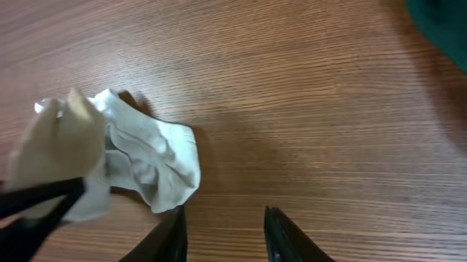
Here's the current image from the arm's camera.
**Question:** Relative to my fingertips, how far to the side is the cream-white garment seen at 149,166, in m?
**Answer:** Left by 0.093 m

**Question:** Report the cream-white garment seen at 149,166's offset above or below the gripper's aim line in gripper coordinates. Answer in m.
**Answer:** Down by 0.077 m

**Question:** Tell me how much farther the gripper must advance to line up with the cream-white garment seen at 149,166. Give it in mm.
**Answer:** 153 mm

